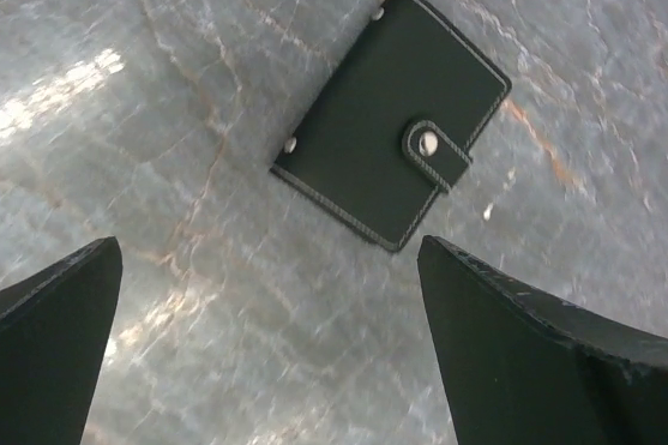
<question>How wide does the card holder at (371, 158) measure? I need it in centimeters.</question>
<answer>8.0 centimeters or so.</answer>
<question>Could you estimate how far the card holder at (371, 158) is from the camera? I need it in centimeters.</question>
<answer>Its depth is about 24.3 centimeters.</answer>
